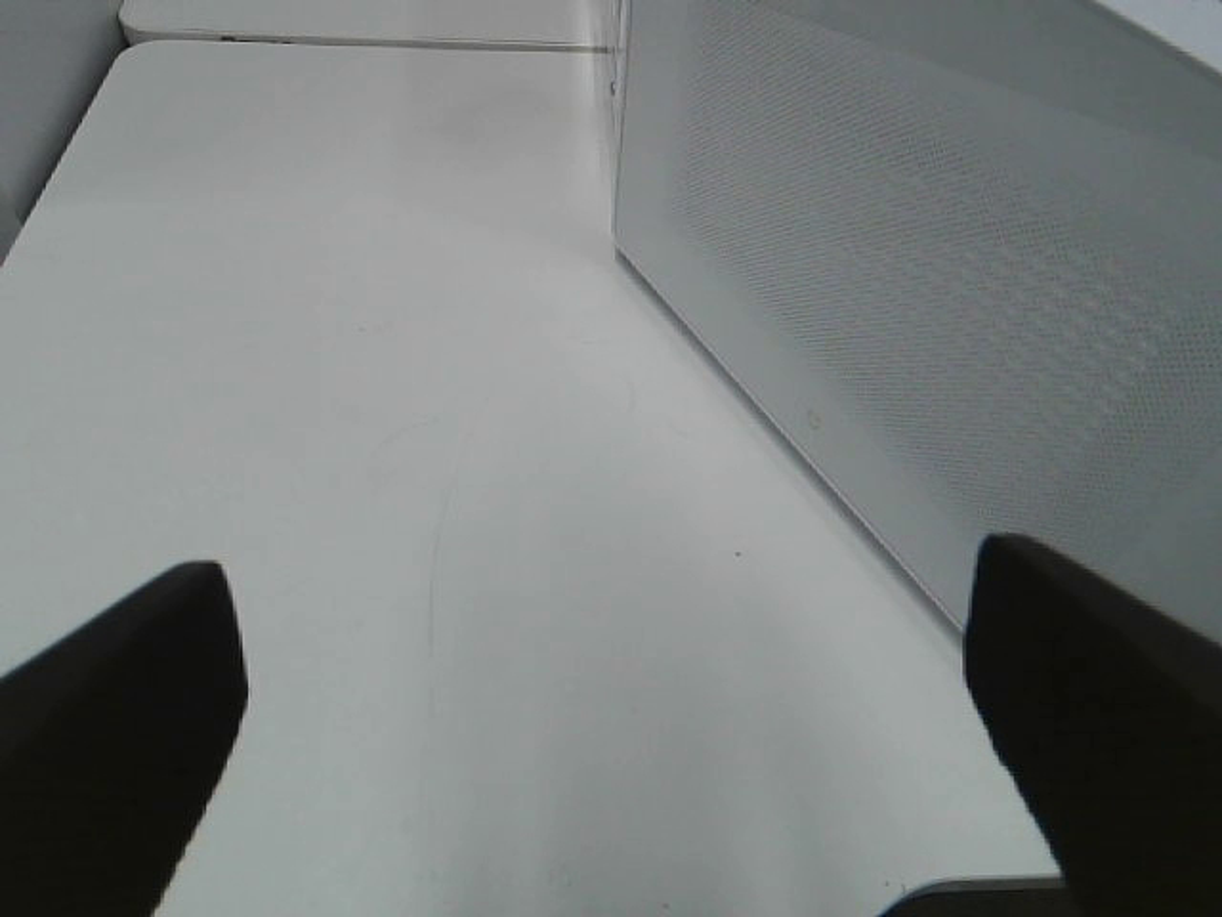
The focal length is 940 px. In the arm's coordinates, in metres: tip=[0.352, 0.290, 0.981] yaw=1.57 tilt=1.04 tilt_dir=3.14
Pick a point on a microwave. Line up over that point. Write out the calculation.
Microwave: pixel (917, 285)
Spot straight below the gripper: below the picture
Offset right in the picture ≈ 0.115 m
Offset up in the picture ≈ 0.198 m
Picture right, in the arm's axes = (cos(yaw), sin(yaw)) = (cos(1.57), sin(1.57)) = (0.001, 1.000)
Picture up, in the arm's axes = (-sin(yaw), cos(yaw)) = (-1.000, 0.001)
Move = offset right × picture right + offset up × picture up = 0.115 × (0.001, 1.000) + 0.198 × (-1.000, 0.001) = (-0.198, 0.115) m
New position = tip + move = (0.352, 0.290) + (-0.198, 0.115) = (0.154, 0.405) m
Length of the move = √((-0.198)² + 0.115²) = 0.229 m
Lined up before moving (within 0.02 m)? 0.229 ≥ 0.02, so no
